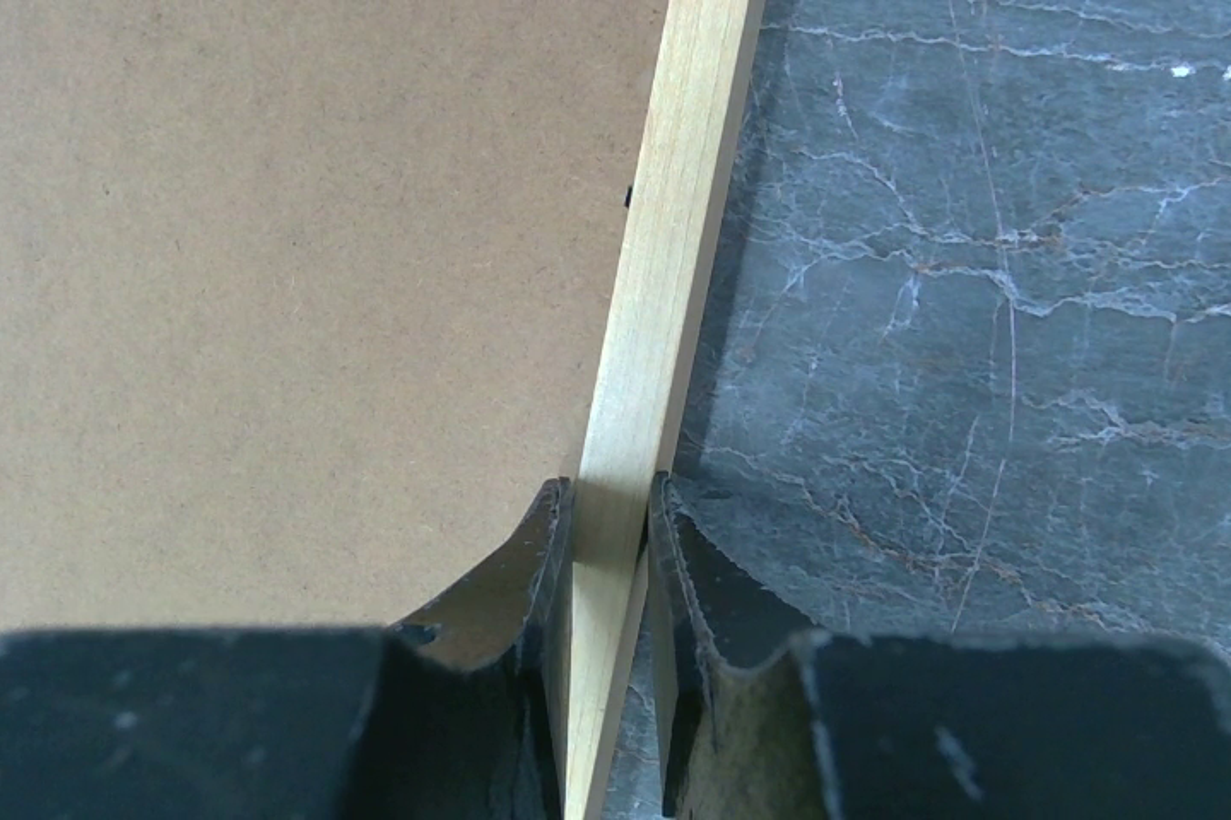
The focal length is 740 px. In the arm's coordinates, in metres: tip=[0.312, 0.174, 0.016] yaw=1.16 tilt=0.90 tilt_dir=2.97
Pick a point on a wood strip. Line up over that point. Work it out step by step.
Wood strip: at (698, 81)
Spot straight below the gripper: (614, 495)
Offset right in the image ≈ 0.018 m
Offset up in the image ≈ 0.079 m
Image right, in the arm's axes = (cos(yaw), sin(yaw)) = (cos(1.16), sin(1.16)) = (0.399, 0.917)
Image up, in the arm's axes = (-sin(yaw), cos(yaw)) = (-0.917, 0.399)
Move = offset right × image right + offset up × image up = 0.018 × (0.399, 0.917) + 0.079 × (-0.917, 0.399) = (-0.065, 0.048) m
New position = tip + move = (0.312, 0.174) + (-0.065, 0.048) = (0.247, 0.222) m
Length of the move = √((-0.065)² + 0.048²) = 0.081 m
Lined up before the move (within 0.02 m)? 0.081 ≥ 0.02, so no
